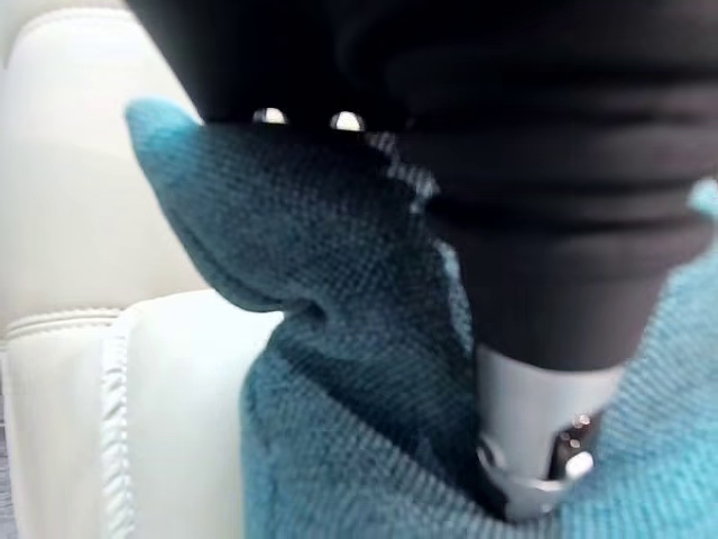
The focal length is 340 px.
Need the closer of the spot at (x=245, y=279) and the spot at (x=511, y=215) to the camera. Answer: The spot at (x=511, y=215)
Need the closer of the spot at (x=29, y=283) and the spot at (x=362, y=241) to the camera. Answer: The spot at (x=362, y=241)
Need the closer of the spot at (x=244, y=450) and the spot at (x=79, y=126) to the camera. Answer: The spot at (x=244, y=450)
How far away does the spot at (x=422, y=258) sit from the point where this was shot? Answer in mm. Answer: 73 mm
